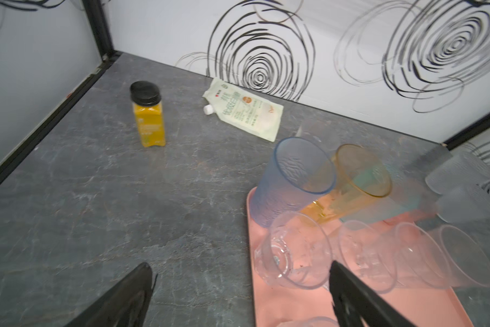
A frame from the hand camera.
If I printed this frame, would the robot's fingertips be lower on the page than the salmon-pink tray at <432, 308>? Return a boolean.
false
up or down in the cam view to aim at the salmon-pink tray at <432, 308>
down
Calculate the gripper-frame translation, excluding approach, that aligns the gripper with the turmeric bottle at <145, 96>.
left 14.0 cm / up 5.2 cm
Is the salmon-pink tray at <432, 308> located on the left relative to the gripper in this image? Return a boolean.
false
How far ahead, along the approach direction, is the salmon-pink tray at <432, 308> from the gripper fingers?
11.5 cm
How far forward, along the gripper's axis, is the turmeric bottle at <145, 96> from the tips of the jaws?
23.1 cm
